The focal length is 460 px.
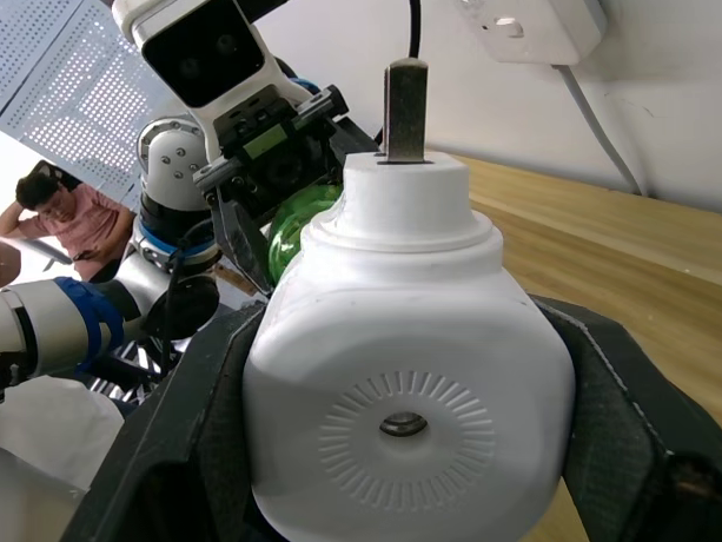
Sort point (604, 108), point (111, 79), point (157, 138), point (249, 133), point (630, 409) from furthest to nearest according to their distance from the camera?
point (111, 79)
point (604, 108)
point (157, 138)
point (249, 133)
point (630, 409)

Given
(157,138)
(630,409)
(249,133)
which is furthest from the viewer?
(157,138)

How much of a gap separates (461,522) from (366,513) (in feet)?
0.06

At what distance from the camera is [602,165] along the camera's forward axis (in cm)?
42.3

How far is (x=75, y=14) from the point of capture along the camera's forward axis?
0.95 metres

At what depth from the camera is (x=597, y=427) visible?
70mm

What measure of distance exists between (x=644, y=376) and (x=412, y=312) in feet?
0.11

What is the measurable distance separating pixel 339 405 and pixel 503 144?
1.695 ft

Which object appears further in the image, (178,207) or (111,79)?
(111,79)

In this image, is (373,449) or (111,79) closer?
(373,449)

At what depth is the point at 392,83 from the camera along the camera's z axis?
0.08m

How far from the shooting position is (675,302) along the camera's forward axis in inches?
13.34

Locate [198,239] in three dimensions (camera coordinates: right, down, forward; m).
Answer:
(-0.119, -0.022, 0.335)

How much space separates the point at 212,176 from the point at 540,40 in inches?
8.78

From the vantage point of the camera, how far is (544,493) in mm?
80

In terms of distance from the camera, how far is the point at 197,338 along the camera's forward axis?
0.263ft

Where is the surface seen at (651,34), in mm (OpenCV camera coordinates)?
(171, -139, 265)

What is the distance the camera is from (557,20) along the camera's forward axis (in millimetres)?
258

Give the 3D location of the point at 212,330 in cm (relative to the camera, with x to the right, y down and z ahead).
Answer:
(-2.7, 1.1, 8.2)

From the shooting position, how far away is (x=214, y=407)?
0.216ft

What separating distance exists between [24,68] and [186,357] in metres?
1.20

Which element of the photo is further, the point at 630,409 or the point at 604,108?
the point at 604,108

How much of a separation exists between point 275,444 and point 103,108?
1.16m
